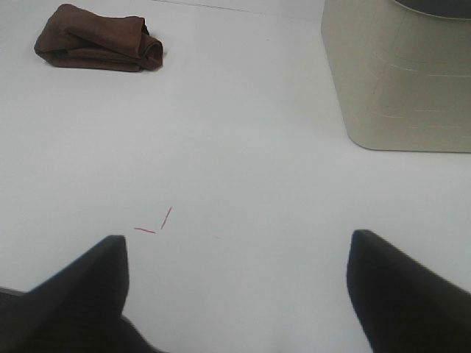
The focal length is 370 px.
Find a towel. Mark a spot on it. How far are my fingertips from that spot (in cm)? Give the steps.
Where the fingertips would meet: at (236, 259), depth ~ 12.0 cm
Towel: at (77, 38), depth ~ 54.0 cm
Forward = object depth - fingertip depth = 54.0 - 12.0 = 42.0 cm
Right of the fingertips ~ -23.0 cm
Down from the fingertips ~ -21.4 cm
Straight-line distance = sqrt(forward**2 + right**2 + down**2) = sqrt(42.0**2 + (-23.0)**2 + (-21.4)**2) = 52.4 cm
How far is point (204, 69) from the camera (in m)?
0.56
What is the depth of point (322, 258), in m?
0.38
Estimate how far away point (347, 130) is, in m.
0.48
